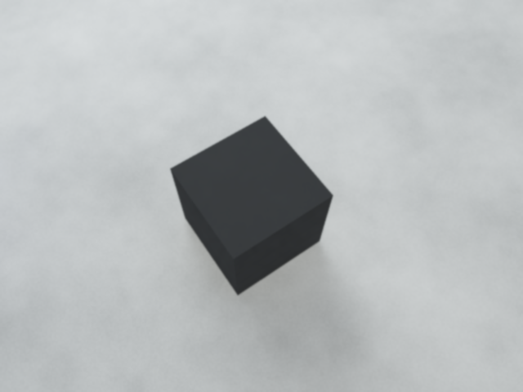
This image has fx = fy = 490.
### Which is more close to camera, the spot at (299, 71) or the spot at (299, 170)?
The spot at (299, 170).

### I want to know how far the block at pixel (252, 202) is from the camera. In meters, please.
Approximately 0.193 metres.

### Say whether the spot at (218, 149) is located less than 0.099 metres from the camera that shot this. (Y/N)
N.

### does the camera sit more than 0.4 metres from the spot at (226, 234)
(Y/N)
N.

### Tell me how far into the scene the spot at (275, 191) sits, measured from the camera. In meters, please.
Approximately 0.195 metres.

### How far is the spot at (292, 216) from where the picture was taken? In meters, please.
Approximately 0.190 metres.

